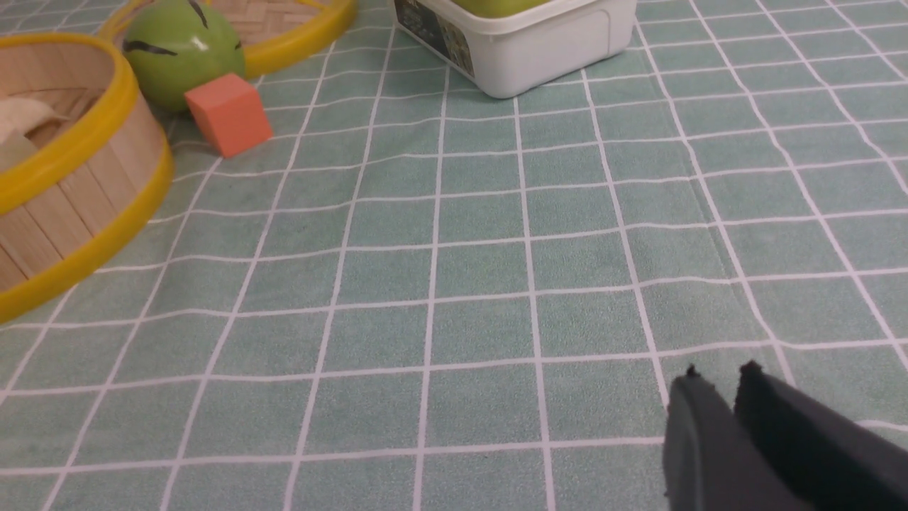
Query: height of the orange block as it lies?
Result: It stands 1.4 inches high.
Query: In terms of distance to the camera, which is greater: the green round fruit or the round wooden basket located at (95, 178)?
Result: I'd go with the green round fruit.
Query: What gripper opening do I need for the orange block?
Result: Roughly 1.8 inches.
